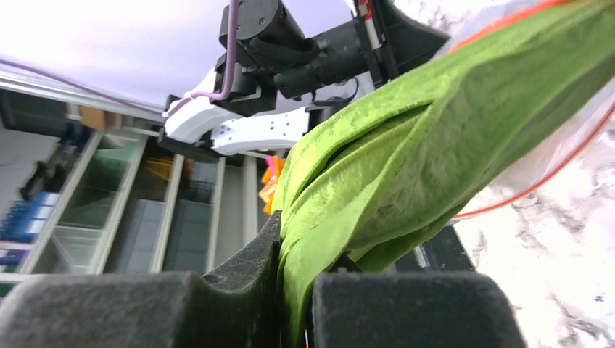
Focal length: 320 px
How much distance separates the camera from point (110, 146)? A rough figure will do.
98 inches

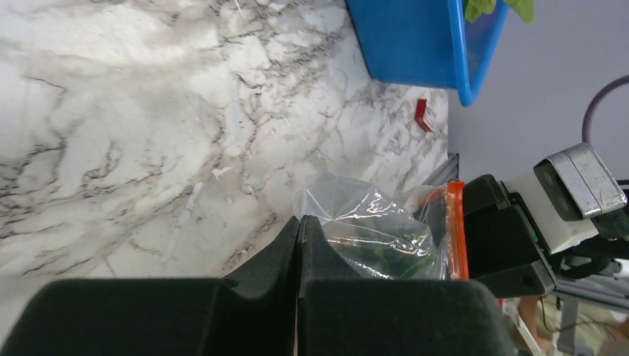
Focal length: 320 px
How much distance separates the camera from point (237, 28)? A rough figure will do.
10 inches

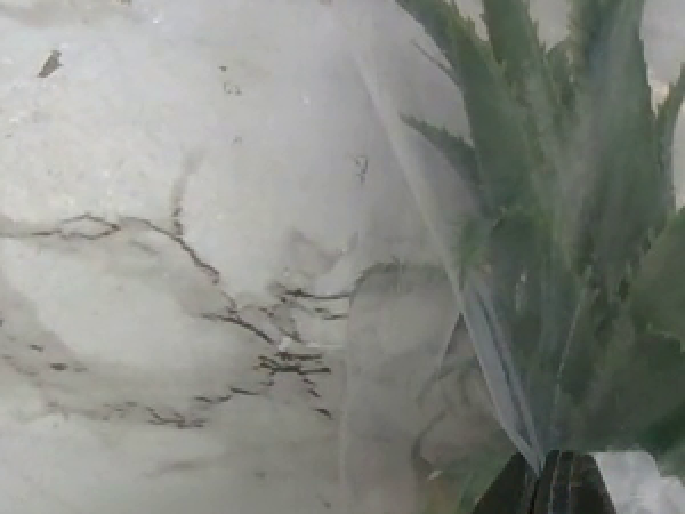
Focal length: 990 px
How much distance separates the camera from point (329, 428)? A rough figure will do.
9 inches

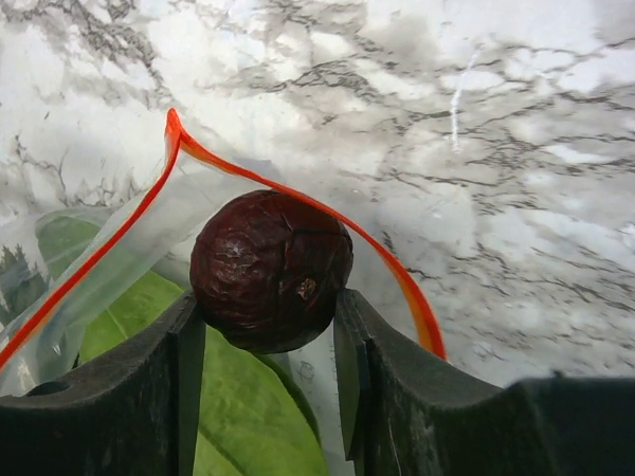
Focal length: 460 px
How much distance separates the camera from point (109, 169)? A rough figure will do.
11 inches

